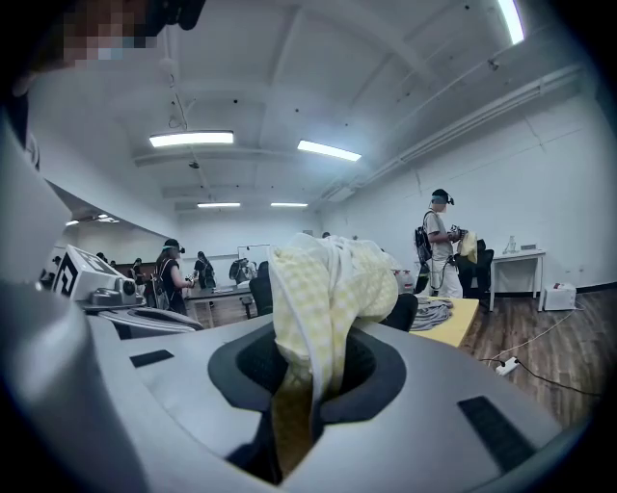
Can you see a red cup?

No

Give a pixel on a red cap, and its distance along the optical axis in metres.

Not found

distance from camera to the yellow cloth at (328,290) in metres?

0.08 m

